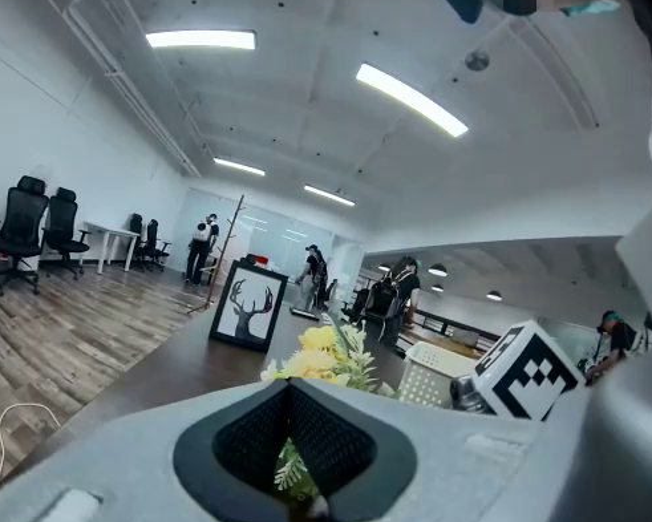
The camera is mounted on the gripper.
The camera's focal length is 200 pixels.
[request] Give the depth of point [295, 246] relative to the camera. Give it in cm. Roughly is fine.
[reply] 520 cm from the camera.
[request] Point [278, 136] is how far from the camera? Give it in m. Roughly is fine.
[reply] It's roughly 4.00 m from the lens.
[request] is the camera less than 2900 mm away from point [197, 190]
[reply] No.
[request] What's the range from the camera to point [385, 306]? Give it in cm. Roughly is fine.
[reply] Roughly 209 cm.
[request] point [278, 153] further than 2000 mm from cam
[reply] Yes.
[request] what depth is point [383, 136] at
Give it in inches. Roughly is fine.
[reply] 132 in from the camera.
